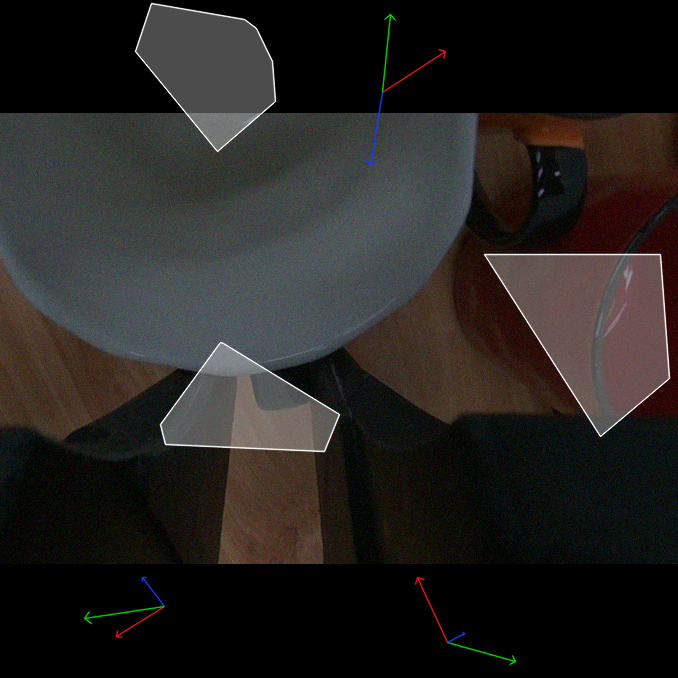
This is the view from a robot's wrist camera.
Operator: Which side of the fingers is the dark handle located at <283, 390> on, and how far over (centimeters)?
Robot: Right by 0.9 cm
